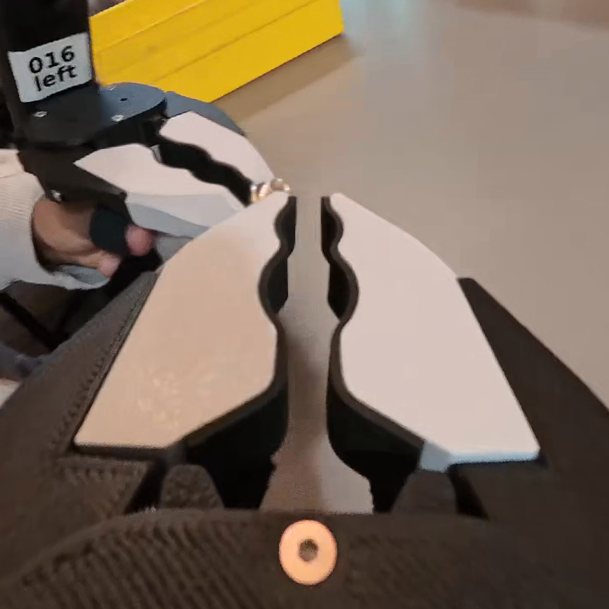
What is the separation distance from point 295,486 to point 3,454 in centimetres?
15.6

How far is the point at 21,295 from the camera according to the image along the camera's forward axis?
5.362 ft

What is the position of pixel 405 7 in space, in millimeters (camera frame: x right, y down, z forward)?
(126, -371, 532)

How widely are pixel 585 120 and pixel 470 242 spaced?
0.13 meters

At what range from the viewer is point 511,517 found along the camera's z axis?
62 millimetres

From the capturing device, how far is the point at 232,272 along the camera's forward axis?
0.319 feet

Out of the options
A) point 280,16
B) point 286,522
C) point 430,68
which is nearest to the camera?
point 286,522

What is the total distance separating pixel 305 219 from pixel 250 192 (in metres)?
0.13

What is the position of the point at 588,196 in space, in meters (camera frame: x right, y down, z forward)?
(0.158, -0.062, 0.253)

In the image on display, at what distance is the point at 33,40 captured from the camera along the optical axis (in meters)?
0.20

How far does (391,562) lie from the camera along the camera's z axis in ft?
0.18

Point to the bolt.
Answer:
(269, 188)

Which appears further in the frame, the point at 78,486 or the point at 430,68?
the point at 430,68

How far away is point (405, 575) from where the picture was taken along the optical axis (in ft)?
0.18

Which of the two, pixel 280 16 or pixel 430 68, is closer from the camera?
pixel 430 68

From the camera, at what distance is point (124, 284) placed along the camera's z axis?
0.30 meters

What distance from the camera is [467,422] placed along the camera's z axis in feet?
0.24

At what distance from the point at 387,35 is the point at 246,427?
0.54 m
